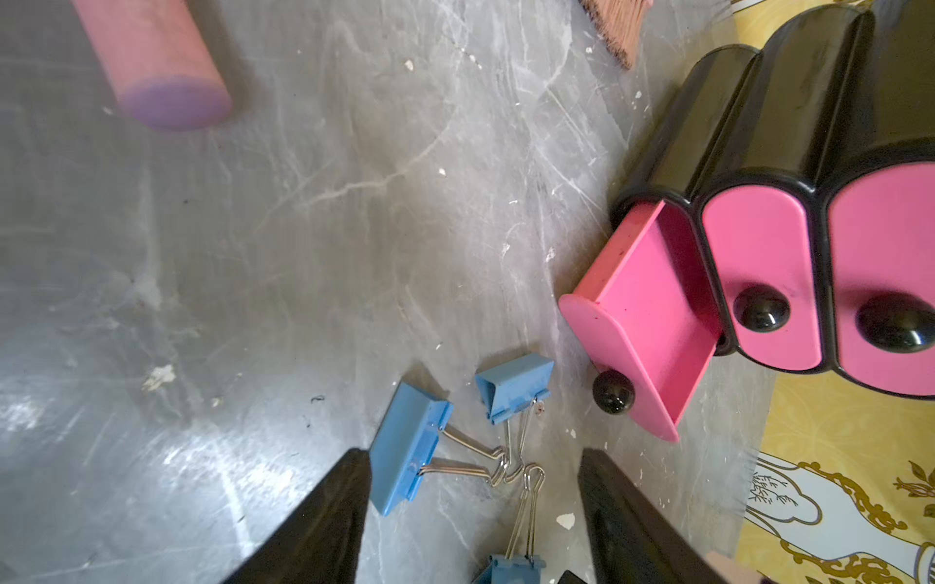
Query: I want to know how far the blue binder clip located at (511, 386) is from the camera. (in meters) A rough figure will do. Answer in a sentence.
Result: Seen from the camera, the blue binder clip located at (511, 386) lies at a depth of 0.20 meters.
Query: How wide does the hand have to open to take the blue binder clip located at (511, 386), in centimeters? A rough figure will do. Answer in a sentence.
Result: From the image, the width of the blue binder clip located at (511, 386) is estimated at 3 centimeters.
